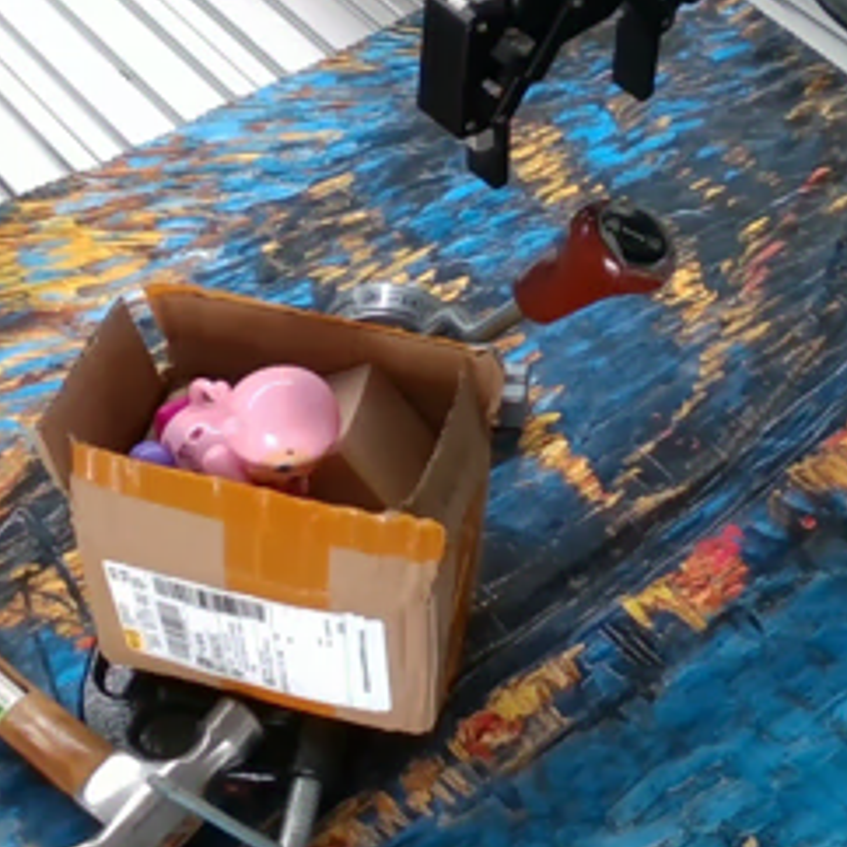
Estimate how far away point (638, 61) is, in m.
0.747
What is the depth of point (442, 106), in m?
0.675
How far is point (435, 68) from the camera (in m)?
0.670
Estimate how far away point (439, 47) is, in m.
0.655
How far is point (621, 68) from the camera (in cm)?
76.0
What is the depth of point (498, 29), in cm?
68.8
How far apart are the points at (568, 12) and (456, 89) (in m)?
0.056
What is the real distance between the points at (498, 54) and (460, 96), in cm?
3.3
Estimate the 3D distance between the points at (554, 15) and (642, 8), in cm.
5.5
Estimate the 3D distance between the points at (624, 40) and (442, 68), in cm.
12.4
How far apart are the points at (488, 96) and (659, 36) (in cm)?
9.9
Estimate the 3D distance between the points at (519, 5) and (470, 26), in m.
0.028
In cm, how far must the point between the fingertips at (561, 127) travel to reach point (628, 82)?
4.3
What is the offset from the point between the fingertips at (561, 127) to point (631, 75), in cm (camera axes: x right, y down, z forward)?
3.3, -2.7, 1.1
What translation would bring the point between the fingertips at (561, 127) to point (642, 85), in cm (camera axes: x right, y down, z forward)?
3.8, -2.1, 0.9
